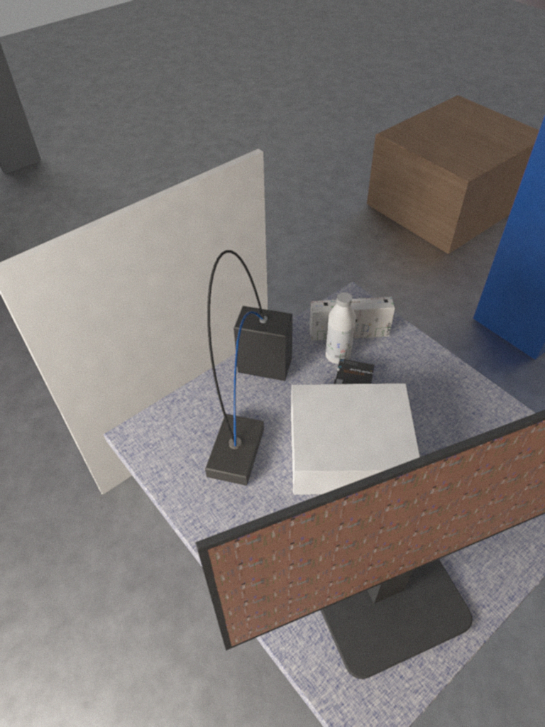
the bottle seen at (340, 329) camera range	1.19m
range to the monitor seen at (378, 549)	0.71m
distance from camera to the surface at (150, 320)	1.58m
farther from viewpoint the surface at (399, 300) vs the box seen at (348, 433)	The surface at (399, 300)
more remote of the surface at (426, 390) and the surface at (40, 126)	The surface at (40, 126)
